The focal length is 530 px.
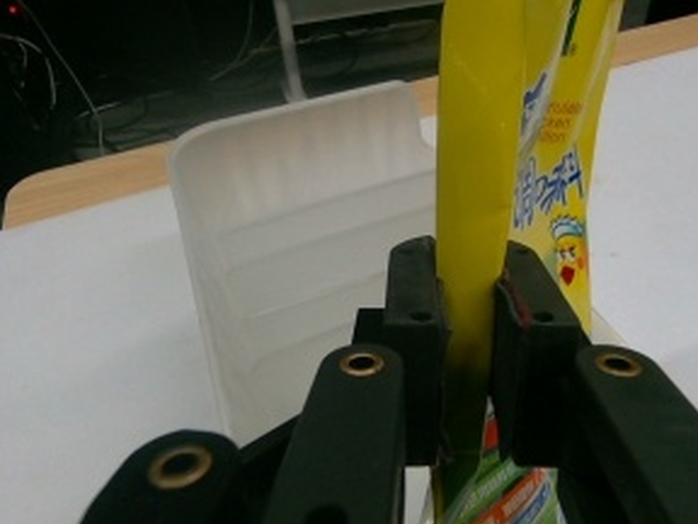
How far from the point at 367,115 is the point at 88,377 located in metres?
0.190

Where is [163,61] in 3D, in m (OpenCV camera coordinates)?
(-0.542, -0.592, 1.608)

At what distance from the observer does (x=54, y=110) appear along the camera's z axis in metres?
1.598

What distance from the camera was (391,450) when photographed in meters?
0.057

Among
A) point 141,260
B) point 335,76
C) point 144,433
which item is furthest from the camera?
point 335,76

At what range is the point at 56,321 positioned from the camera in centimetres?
30.3

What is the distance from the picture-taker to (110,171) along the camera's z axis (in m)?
0.432

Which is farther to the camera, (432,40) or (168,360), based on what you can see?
(432,40)

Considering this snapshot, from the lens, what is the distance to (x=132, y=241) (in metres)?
0.343

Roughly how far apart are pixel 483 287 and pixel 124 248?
0.298m

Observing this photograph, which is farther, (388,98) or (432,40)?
(432,40)

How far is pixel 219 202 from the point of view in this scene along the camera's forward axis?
10.31 inches

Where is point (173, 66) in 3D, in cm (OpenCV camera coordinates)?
(-51.5, -57.9, 161.0)

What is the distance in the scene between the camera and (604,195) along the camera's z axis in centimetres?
32.9

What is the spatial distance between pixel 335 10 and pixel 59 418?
1.567 meters

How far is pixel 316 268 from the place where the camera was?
0.232 meters

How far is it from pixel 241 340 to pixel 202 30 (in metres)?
1.748
